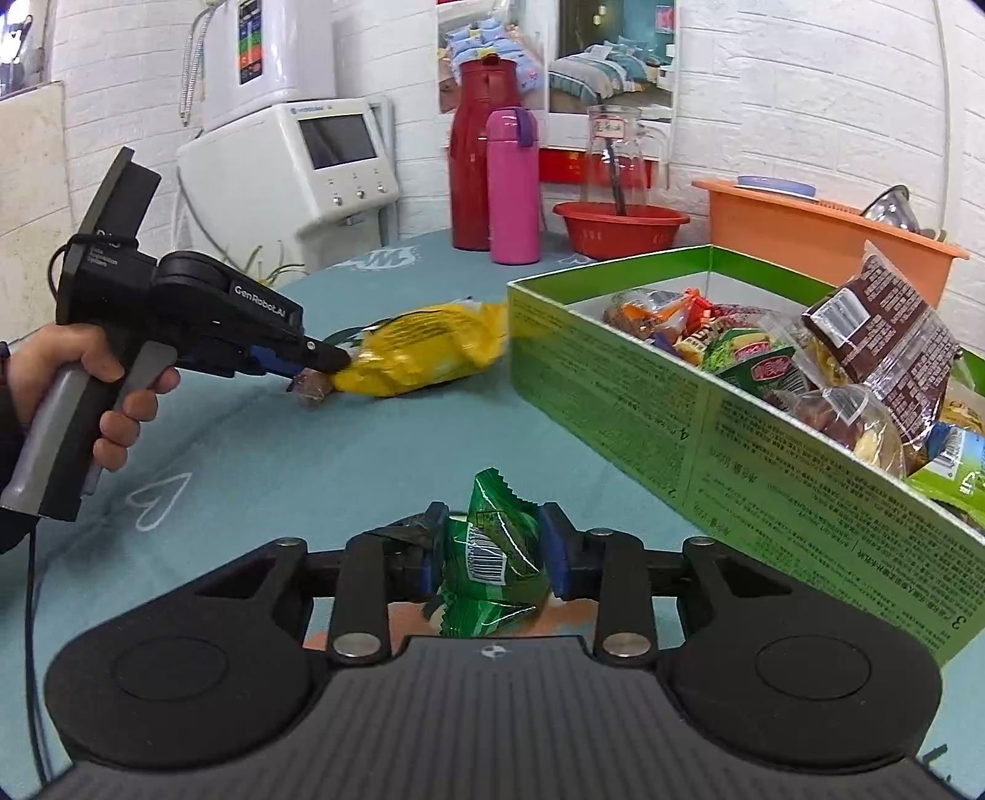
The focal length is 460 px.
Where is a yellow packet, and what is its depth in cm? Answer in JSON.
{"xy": [429, 345], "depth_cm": 26.1}
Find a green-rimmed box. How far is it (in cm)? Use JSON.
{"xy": [764, 484], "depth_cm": 14.0}
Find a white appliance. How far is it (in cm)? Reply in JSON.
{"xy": [289, 184], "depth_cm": 60.8}
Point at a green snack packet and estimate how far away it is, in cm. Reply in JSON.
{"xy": [494, 584], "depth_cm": 11.5}
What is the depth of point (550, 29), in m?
0.515
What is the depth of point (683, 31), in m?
0.450
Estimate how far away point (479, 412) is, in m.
0.263
